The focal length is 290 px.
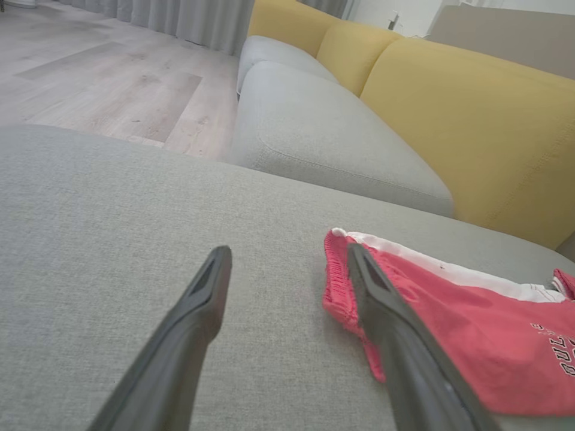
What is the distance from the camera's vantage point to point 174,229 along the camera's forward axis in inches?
10.46

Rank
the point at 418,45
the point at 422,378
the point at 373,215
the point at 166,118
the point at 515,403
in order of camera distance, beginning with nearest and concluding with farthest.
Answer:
the point at 422,378
the point at 515,403
the point at 373,215
the point at 418,45
the point at 166,118

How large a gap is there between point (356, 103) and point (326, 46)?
1470 millimetres

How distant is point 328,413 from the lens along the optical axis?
17.9cm

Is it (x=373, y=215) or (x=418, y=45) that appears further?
(x=418, y=45)

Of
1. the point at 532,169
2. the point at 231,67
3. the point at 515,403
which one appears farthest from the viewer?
the point at 231,67

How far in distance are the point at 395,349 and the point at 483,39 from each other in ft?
5.425

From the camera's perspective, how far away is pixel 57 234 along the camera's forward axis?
225 mm

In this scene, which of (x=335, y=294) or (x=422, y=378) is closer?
(x=422, y=378)

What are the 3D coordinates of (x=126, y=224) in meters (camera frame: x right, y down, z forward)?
(-0.141, 0.008, 0.254)

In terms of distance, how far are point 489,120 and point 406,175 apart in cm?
29.4

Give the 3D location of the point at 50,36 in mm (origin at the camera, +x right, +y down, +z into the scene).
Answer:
(-1539, -1165, 1864)

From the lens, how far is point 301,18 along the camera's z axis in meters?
2.456

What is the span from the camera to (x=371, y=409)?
18.8 cm

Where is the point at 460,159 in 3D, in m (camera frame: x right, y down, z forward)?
(0.489, -0.159, 0.827)

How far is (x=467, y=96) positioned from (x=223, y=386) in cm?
100.6

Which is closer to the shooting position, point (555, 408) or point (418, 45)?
point (555, 408)

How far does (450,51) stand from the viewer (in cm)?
106.9

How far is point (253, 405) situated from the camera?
170 millimetres

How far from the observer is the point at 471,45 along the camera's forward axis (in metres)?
1.325

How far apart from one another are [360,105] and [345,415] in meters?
1.198

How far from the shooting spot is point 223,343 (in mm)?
193

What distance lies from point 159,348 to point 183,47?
3.399 m
